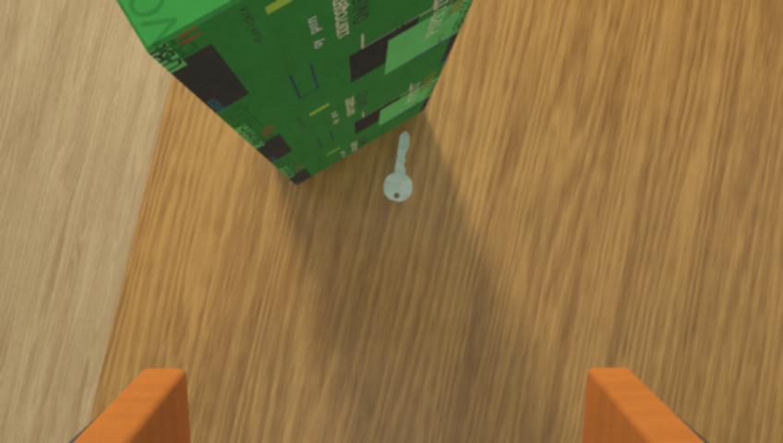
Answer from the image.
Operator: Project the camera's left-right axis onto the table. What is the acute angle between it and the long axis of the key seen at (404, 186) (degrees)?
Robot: about 73 degrees
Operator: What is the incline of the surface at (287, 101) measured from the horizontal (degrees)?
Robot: about 90 degrees
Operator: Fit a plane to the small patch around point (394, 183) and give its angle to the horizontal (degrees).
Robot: about 0 degrees
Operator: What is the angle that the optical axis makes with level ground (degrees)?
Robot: about 86 degrees
